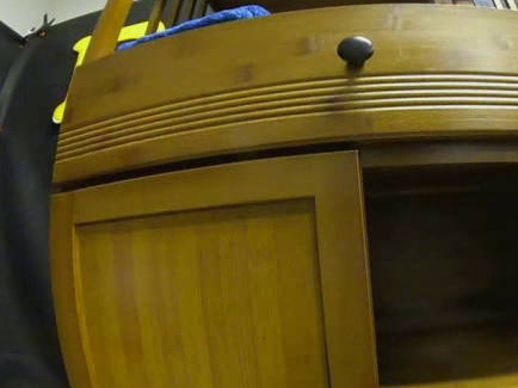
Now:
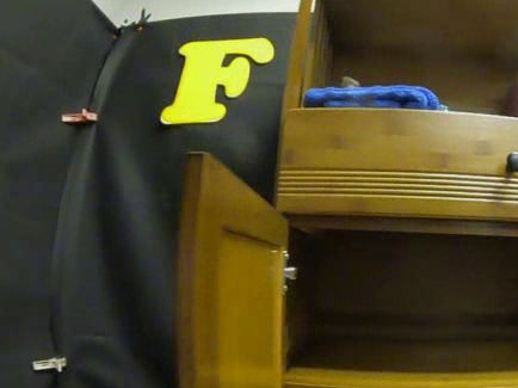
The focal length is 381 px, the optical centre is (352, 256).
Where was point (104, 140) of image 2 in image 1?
[5, 149]
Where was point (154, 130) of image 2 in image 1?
[47, 131]
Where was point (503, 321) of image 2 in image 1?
[444, 306]
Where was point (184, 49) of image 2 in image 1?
[77, 45]
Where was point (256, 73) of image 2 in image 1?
hidden
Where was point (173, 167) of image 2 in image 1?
hidden
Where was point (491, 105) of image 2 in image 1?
hidden
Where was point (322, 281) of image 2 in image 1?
hidden
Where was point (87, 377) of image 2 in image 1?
out of view
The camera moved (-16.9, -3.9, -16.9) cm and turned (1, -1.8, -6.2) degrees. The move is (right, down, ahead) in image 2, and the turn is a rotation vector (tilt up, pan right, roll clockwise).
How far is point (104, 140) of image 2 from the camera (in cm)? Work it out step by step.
Match in image 1: (5, 149)
Lens distortion: too large to triangulate
Estimated depth ≈ 86.6 cm
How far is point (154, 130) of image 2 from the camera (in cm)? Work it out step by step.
Match in image 1: (47, 131)
Lens distortion: too large to triangulate
Estimated depth ≈ 88.8 cm
